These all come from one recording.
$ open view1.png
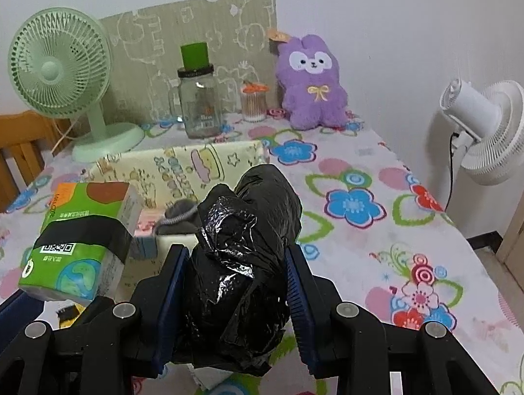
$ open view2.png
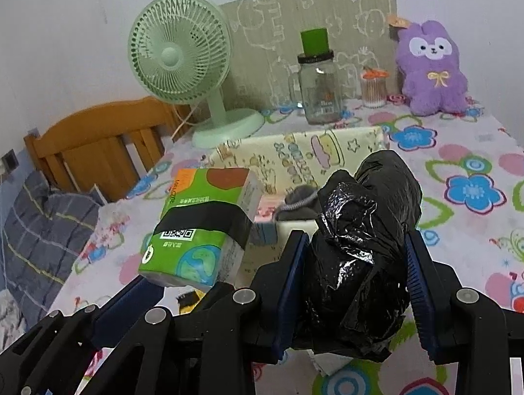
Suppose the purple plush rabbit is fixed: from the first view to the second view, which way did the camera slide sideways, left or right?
Left.
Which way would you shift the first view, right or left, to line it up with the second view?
Right.
